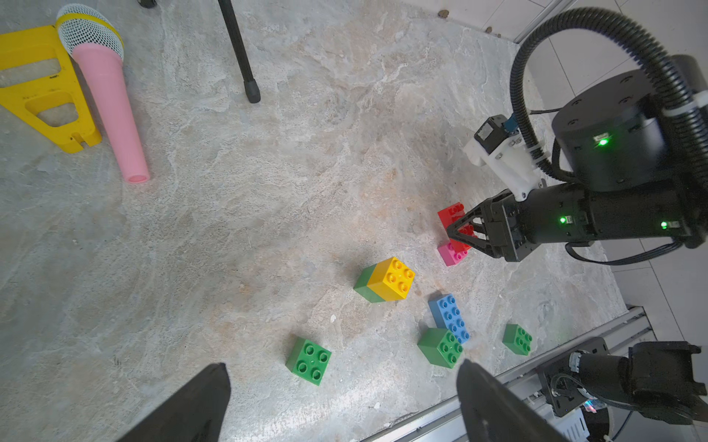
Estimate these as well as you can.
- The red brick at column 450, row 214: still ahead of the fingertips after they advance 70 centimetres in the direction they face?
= Nope.
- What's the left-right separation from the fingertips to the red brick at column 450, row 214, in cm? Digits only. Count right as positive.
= 16.2
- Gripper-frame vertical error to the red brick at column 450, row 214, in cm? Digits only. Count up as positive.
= -5.8
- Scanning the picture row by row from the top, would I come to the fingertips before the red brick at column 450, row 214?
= Nope.
